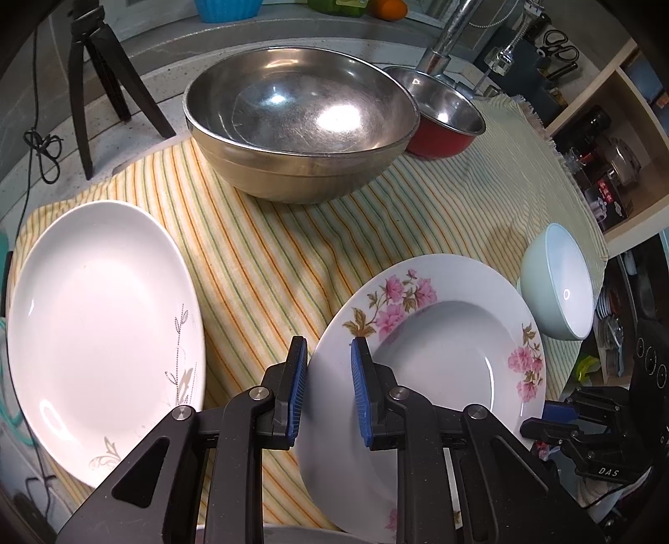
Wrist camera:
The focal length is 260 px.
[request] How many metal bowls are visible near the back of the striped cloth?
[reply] Two
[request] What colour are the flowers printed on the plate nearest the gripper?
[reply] The flowers are pink.
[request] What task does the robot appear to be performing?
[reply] Handling or arranging dishes
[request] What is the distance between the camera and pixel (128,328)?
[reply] 11.4 cm
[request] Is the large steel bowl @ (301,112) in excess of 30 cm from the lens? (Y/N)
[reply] N
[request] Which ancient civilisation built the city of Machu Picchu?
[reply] The Inca civilisation
